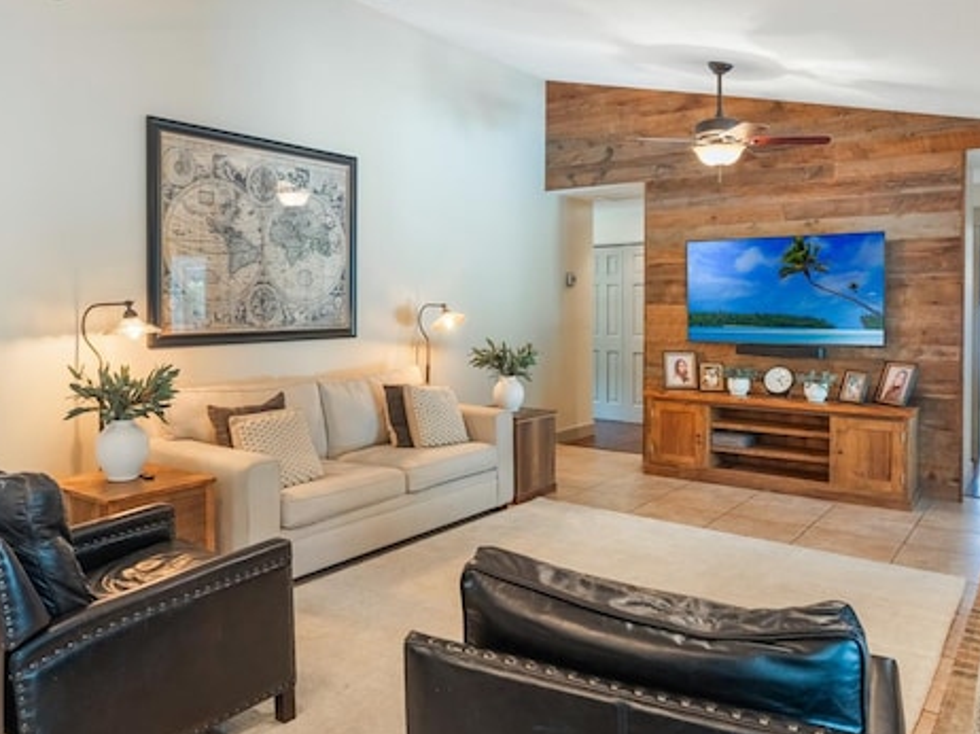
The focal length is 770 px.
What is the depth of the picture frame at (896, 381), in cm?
537.9
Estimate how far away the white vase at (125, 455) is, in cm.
346.3
